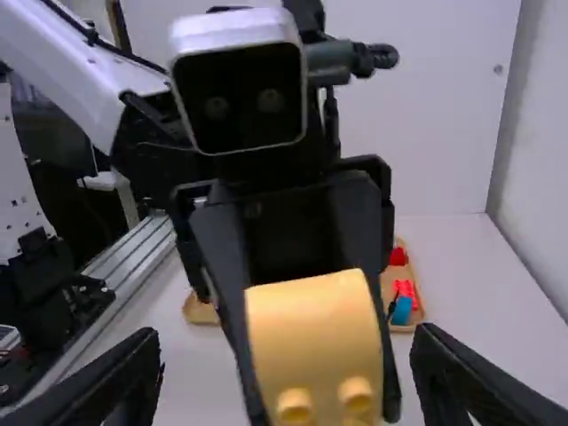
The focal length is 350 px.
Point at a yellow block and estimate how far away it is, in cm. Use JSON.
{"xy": [314, 335], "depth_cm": 8.4}
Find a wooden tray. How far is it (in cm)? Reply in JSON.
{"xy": [393, 272], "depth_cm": 61.7}
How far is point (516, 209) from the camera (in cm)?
69.7
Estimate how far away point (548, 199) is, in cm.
58.6
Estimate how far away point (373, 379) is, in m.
0.085
